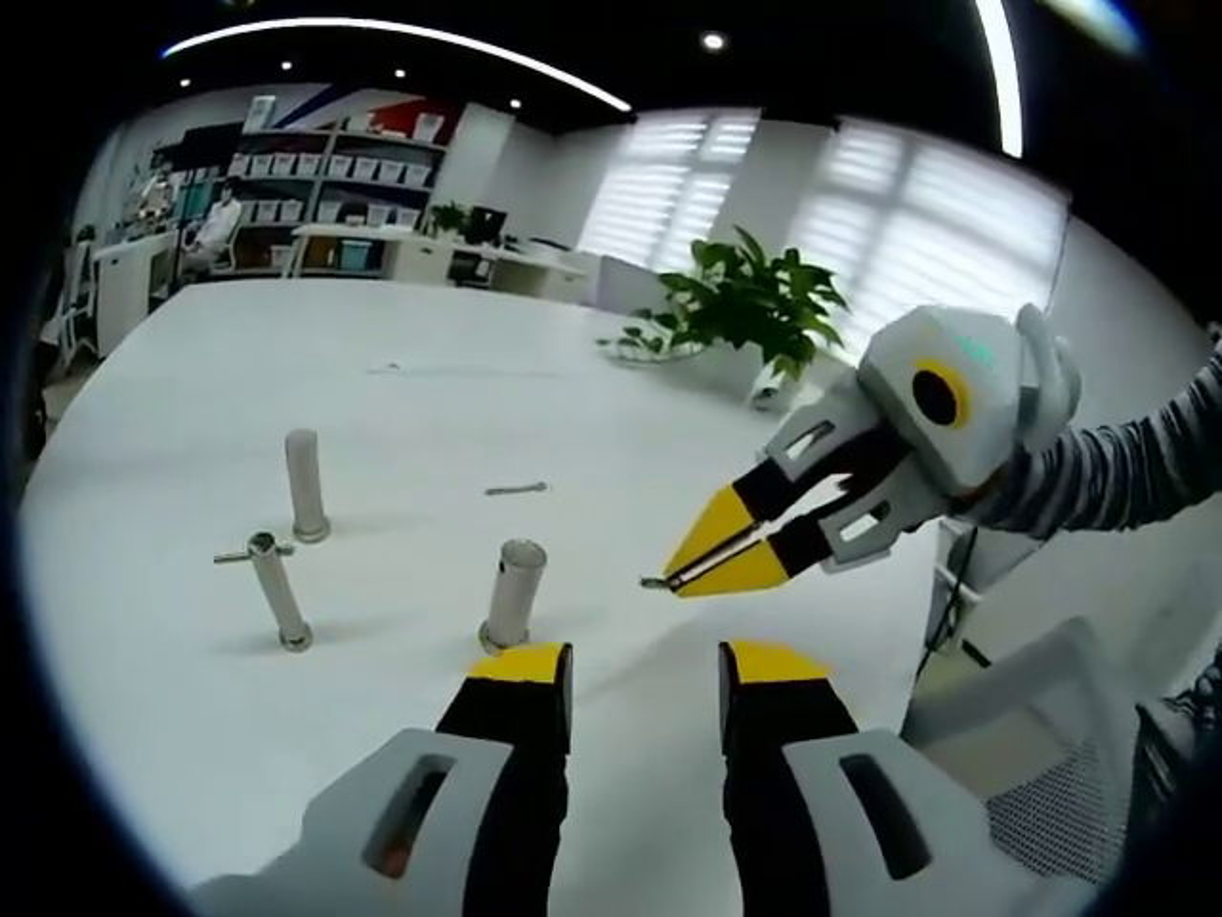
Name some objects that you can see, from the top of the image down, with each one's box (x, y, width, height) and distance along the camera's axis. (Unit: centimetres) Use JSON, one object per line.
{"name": "white window blind", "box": [579, 111, 179, 160], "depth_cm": 307.8}
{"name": "green potted plant", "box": [430, 203, 38, 34], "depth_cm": 249.4}
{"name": "black computer monitor", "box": [464, 206, 42, 39], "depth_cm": 291.7}
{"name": "white desk", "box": [283, 224, 303, 80], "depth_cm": 320.4}
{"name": "green potted plant", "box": [615, 225, 233, 170], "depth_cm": 75.3}

